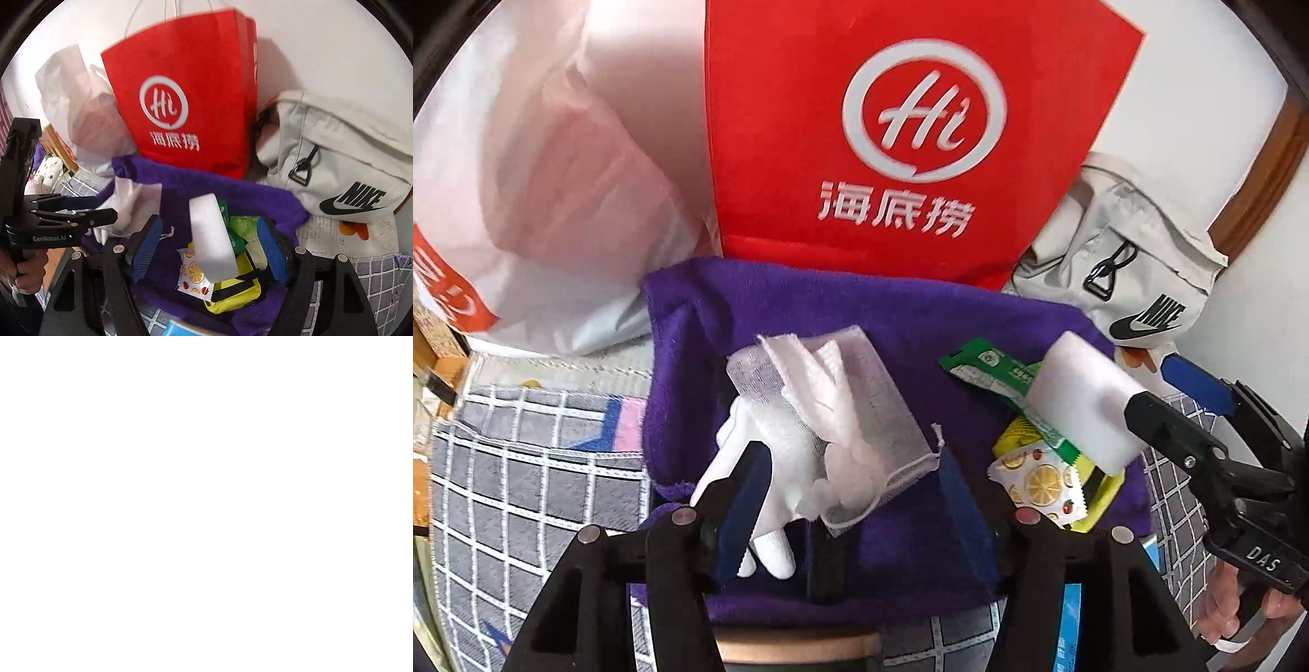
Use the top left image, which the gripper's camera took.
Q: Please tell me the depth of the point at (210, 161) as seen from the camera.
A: 25.4 centimeters
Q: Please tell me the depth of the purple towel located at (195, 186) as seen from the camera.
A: 27.5 centimeters
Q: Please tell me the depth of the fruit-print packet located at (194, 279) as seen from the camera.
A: 16.3 centimeters
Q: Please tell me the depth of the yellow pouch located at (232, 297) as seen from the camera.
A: 13.5 centimeters
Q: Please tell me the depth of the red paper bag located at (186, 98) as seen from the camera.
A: 18.7 centimeters
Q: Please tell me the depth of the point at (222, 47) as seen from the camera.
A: 12.7 centimeters
